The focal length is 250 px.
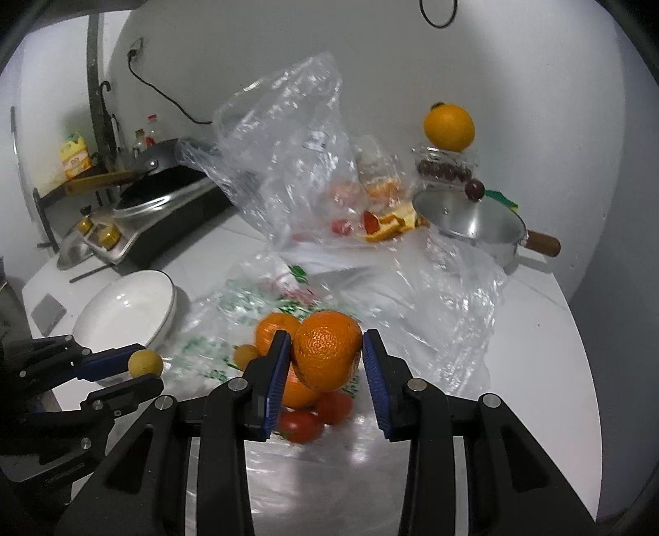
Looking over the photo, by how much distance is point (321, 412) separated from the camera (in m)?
0.159

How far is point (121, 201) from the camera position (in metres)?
0.410

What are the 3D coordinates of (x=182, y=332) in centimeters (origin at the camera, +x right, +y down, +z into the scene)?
(-15.5, 6.8, 23.8)

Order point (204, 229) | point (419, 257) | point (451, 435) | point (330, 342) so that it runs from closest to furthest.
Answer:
1. point (451, 435)
2. point (330, 342)
3. point (419, 257)
4. point (204, 229)

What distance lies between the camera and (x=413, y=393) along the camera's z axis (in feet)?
0.236

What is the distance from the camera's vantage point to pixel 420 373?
18.3 cm

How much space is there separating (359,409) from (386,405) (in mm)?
122

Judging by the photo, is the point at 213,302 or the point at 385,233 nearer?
the point at 213,302

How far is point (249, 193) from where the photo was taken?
39.0 cm

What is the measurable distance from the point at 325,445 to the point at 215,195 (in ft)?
1.475

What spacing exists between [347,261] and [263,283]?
0.099 meters

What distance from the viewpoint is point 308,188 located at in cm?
32.6

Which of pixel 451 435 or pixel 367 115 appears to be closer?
pixel 451 435

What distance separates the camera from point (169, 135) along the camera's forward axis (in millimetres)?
651

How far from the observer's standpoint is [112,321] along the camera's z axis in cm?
24.8

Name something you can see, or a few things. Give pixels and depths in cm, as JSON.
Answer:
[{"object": "steel pot", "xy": [474, 223], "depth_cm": 30.9}, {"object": "orange mandarin", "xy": [327, 356], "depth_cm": 10.6}]

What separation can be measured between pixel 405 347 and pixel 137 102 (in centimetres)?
114.2

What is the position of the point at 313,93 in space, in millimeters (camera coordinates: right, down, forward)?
(-17, -238, 283)
